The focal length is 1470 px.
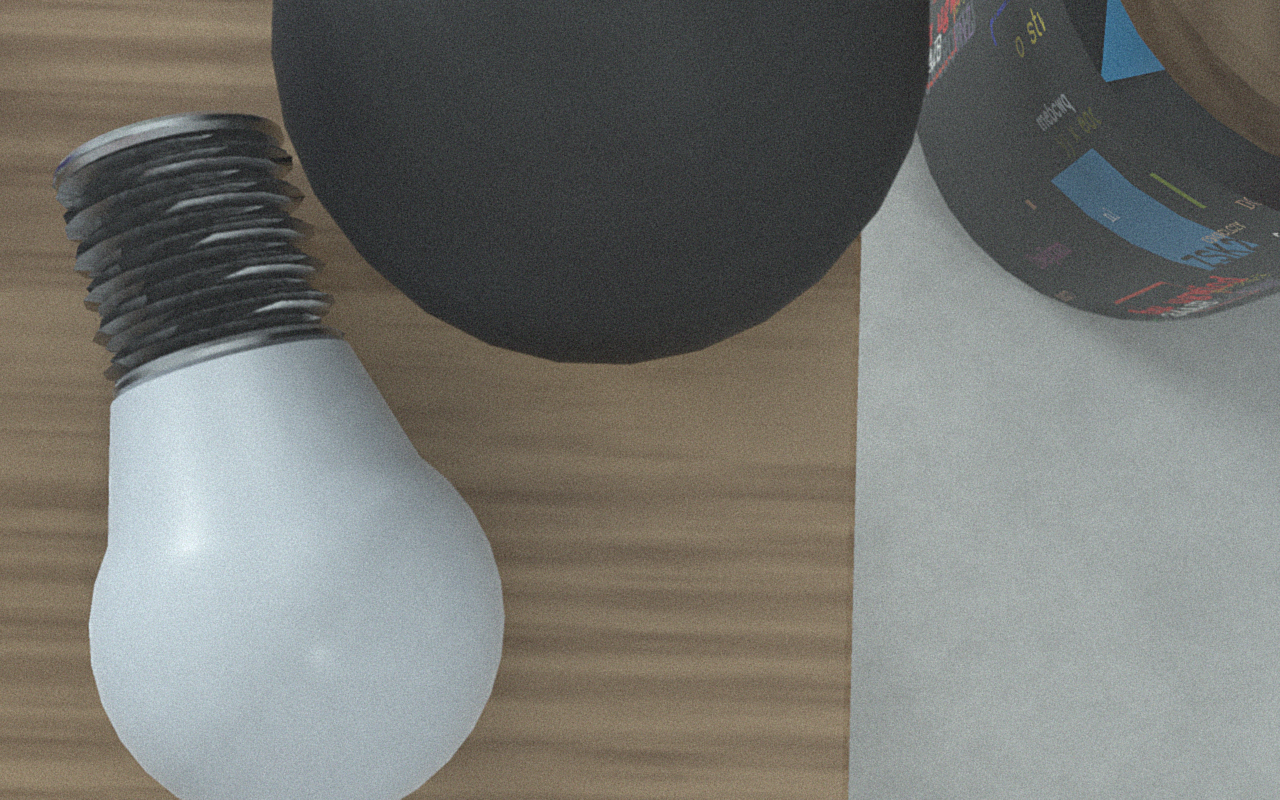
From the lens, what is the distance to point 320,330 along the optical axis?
0.509 feet

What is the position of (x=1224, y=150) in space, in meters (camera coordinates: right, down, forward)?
(0.071, -0.030, 0.177)

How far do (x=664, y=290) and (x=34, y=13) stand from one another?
10.2 cm

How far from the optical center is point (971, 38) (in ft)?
0.722

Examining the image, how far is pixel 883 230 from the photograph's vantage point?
26.6 cm

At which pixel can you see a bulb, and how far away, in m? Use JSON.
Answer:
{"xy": [261, 493], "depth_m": 0.142}

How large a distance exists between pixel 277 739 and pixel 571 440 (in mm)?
57

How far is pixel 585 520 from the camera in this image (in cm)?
18.1

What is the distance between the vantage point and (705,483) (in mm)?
181

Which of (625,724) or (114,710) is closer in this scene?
(114,710)

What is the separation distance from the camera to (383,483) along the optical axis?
0.482 feet

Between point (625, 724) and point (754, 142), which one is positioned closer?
point (754, 142)

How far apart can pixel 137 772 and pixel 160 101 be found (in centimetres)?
8.3

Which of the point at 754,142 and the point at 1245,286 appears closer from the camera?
the point at 754,142

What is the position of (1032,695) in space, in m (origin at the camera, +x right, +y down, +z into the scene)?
(0.070, 0.052, 0.260)

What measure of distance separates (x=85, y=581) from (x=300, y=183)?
5.6 cm

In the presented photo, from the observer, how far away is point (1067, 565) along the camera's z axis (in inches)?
10.30

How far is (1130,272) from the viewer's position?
0.227m
